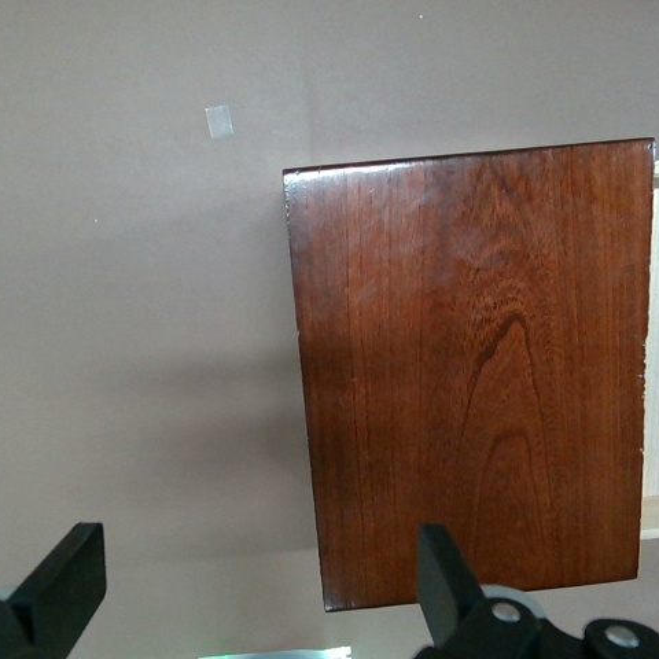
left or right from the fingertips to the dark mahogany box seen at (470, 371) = right
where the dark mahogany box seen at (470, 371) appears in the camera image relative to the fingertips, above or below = above
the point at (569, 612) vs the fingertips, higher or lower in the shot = lower
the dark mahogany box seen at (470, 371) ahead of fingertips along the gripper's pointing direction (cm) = 22.7
